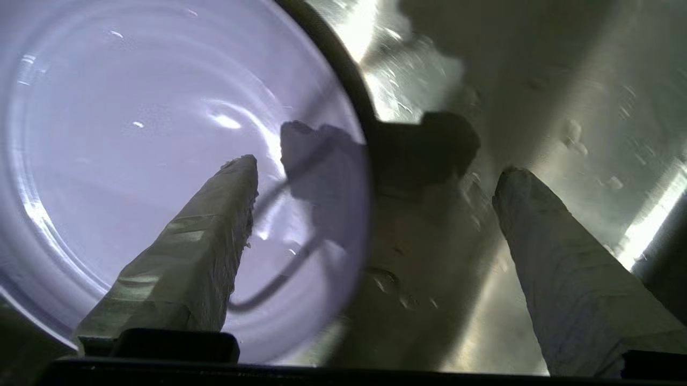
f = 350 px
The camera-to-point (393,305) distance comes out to 0.18 m.
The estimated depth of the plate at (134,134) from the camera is 0.17 m.
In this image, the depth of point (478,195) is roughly 0.16 m.
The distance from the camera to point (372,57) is 0.15 m.
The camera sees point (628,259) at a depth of 0.15 m.
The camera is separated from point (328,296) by 0.18 m.
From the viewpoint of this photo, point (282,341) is 0.18 m away.
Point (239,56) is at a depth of 0.15 m.
